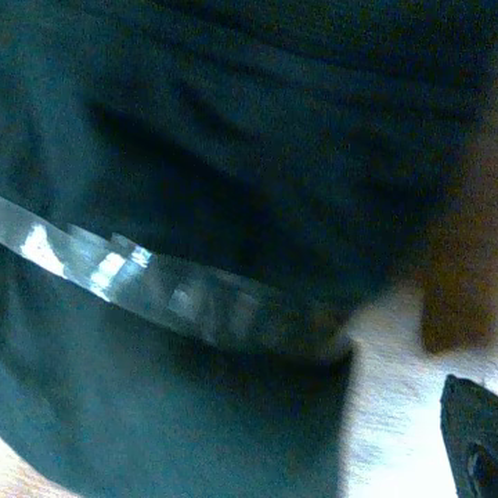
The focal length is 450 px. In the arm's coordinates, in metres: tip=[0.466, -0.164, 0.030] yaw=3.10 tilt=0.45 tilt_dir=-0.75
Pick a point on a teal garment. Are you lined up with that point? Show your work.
Teal garment: pixel (238, 132)
Where the gripper would land: (225, 362)
Error right in the picture ≈ 0.001 m
Error up in the picture ≈ 0.061 m
Picture right, in the arm's axes = (cos(yaw), sin(yaw)) = (cos(3.10), sin(3.10)) = (-0.999, 0.042)
Picture up, in the arm's axes = (-sin(yaw), cos(yaw)) = (-0.042, -0.999)
Move = error right × picture right + error up × picture up = 0.001 × (-0.999, 0.042) + 0.061 × (-0.042, -0.999) = (-0.004, -0.061) m
Target = tip + move = (0.466, -0.164) + (-0.004, -0.061) = (0.462, -0.225) m
Distance to move = √((-0.004)² + (-0.061)²) = 0.061 m
Lined up (within 0.02 m)? 0.061 ≥ 0.02, so no
